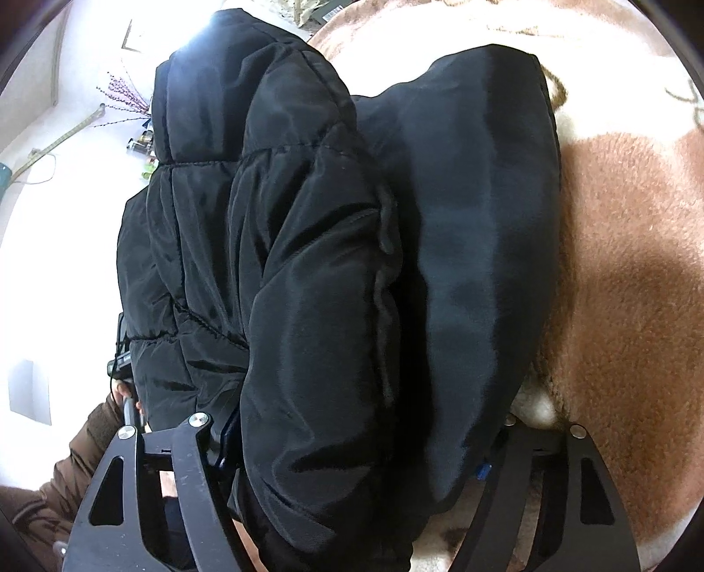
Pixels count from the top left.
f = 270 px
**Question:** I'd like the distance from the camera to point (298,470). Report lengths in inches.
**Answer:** 2.2 inches or so.

